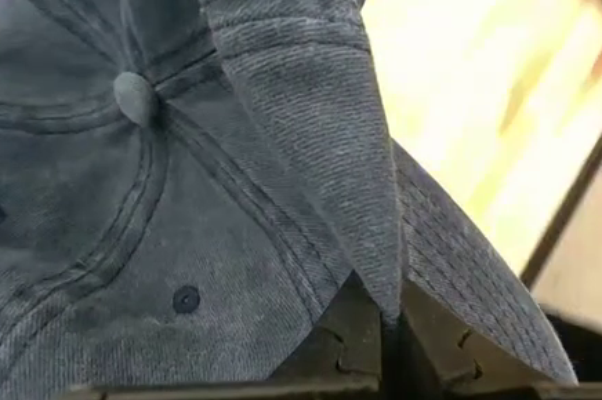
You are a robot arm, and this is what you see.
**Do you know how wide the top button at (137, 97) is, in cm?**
About 1.6 cm.

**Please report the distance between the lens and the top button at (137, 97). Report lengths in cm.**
I'd estimate 13.9 cm.

